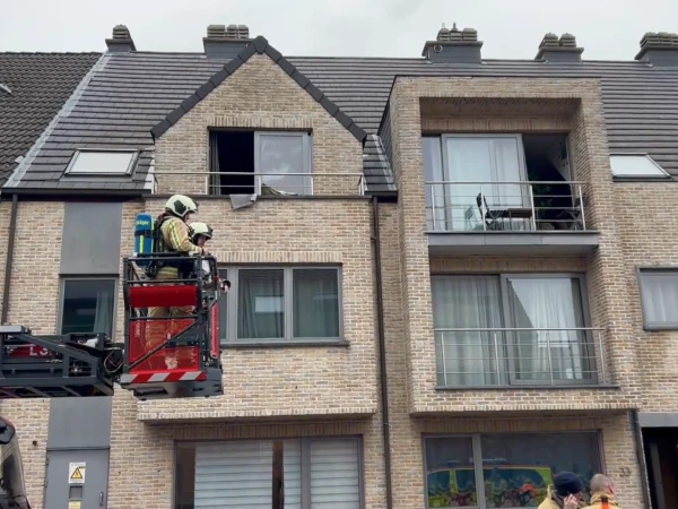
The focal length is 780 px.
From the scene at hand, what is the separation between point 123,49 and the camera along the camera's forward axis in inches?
759

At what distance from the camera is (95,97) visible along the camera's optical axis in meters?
15.8

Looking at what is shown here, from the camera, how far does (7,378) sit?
655 cm

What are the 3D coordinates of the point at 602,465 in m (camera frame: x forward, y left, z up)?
(12.07, -4.08, -3.26)

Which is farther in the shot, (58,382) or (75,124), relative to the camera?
(75,124)

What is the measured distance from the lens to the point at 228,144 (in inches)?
537

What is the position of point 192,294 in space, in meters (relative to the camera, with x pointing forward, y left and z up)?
(6.52, 1.22, -0.33)

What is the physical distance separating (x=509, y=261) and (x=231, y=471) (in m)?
5.62

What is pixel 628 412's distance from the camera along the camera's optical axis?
12.2 metres

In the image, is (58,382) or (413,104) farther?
(413,104)

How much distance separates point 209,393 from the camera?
6814 mm

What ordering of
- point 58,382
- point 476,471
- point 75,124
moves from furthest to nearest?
1. point 75,124
2. point 476,471
3. point 58,382

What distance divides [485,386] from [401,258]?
2.44 meters

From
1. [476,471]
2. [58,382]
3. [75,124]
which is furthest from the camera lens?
[75,124]

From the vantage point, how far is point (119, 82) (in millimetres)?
16708

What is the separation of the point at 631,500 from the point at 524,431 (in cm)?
182

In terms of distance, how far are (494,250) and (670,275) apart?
3107 mm

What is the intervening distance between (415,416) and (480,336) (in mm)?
1805

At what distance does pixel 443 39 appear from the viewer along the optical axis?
19.7 meters

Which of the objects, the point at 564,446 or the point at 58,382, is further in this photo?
the point at 564,446

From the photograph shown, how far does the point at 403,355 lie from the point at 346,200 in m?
2.63

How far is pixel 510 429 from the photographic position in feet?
39.6

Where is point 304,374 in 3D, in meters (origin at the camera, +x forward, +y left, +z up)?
(11.54, 0.51, -1.78)
